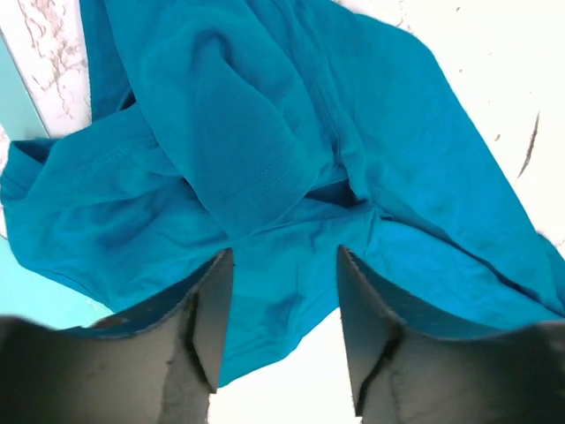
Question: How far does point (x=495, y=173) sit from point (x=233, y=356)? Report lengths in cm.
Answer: Somewhere around 24.0 cm.

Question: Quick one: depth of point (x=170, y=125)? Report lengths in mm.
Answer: Somewhere near 194 mm.

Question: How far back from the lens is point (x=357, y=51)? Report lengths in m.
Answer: Somewhere near 0.206 m.

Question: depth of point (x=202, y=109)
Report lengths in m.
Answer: Roughly 0.193 m.

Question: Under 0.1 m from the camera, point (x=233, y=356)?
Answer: No

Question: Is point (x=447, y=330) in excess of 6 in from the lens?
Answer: No

